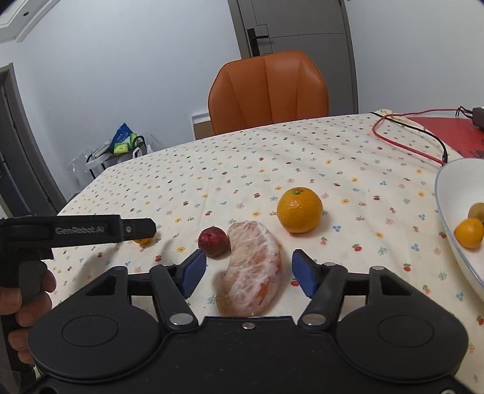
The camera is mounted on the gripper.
Query: Let's figure out how wide the larger orange is.
a. 4 centimeters
b. 8 centimeters
c. 17 centimeters
Result: a
Query: Work out how far the larger orange is from the camera's viewpoint.
a. 18 centimeters
b. 25 centimeters
Result: a
Query: I need to know which is nearer the camera, the peeled pomelo segment or the dark red fruit.
a. the dark red fruit
b. the peeled pomelo segment
Result: b
